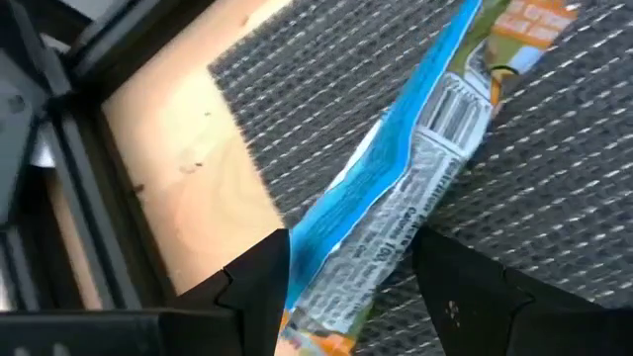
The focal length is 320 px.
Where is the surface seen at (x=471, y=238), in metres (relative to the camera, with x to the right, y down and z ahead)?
(0.049, 0.019, 0.104)

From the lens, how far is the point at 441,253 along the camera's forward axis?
3.33 inches

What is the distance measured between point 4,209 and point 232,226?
11.2 centimetres

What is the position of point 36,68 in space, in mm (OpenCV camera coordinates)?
(-134, -53, 150)

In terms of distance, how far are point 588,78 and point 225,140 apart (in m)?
0.13

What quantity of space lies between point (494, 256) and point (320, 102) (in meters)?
0.08

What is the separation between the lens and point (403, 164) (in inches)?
3.55

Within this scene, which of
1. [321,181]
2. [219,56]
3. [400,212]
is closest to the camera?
[400,212]

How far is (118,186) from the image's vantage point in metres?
0.15

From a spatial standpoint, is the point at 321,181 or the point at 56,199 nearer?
the point at 321,181

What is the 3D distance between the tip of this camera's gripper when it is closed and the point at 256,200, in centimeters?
4.2

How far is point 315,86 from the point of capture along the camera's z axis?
0.419 feet

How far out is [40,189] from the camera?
15.8cm

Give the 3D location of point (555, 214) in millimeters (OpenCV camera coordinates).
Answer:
(73, 10, 98)

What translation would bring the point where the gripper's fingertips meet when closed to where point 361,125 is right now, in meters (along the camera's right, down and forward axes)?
(0.006, -0.040, 0.011)

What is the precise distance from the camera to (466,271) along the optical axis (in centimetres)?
7.3

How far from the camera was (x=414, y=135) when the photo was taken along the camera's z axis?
0.09 meters

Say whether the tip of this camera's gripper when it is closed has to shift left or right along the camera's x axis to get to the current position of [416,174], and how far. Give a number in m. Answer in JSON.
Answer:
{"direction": "right", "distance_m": 0.018}

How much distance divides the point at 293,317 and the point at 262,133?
72mm

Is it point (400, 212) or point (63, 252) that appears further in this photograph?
point (63, 252)

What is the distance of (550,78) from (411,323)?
9.2 centimetres

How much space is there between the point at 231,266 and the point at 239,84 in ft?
0.29

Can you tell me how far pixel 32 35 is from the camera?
0.499ft

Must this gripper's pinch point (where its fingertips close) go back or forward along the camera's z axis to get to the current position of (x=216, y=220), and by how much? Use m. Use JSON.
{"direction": "forward", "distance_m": 0.025}

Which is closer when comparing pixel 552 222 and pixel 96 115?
pixel 552 222

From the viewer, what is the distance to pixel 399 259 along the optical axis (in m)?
0.10

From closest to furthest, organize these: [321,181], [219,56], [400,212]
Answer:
[400,212] → [321,181] → [219,56]
